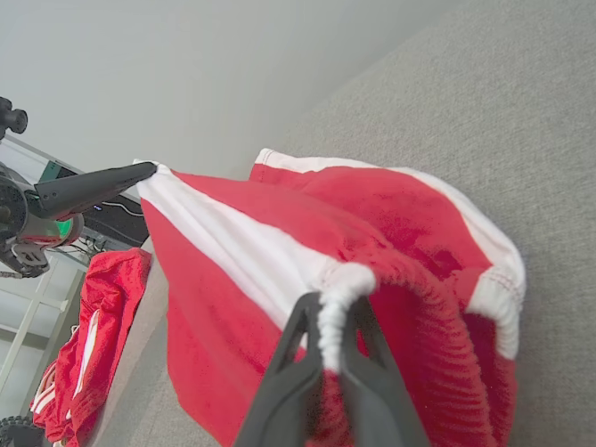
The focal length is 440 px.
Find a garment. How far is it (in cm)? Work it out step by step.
Pixel: (74, 386)
Opposite edges: (53, 442), (127, 250)
Apparent span = √((127 - 53)² + (442 - 250)²) = 206 px
Physical span ≈ 21.6 cm
Distance from the camera = focal length · physical span / apparent span = 440 · 21.6 / 206 = 46.1 cm
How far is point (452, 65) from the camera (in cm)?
28.1
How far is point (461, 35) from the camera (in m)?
0.295
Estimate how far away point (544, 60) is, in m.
0.219
